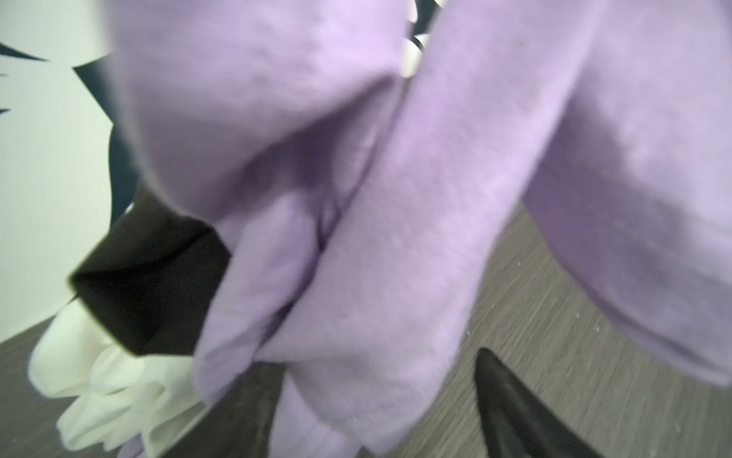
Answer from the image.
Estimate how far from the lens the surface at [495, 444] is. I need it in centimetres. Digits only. 8.1
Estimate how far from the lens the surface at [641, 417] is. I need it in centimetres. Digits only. 16.4
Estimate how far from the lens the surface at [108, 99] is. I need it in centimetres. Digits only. 25.2
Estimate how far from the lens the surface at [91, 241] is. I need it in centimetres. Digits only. 29.0
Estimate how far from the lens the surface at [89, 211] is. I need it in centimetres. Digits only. 27.9
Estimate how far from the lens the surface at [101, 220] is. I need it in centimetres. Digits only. 28.8
